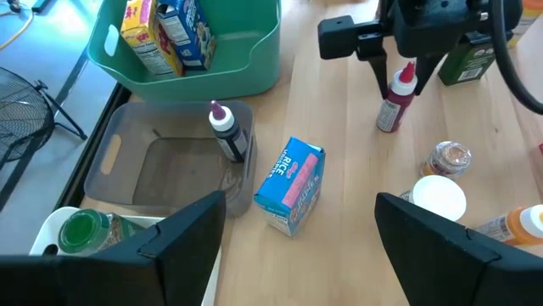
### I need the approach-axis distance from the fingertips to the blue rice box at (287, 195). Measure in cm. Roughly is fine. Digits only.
12

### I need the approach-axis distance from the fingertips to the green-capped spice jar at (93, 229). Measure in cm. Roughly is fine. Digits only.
13

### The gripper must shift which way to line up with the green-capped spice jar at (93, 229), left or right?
left

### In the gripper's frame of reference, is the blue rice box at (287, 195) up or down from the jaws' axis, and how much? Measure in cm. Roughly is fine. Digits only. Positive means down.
6

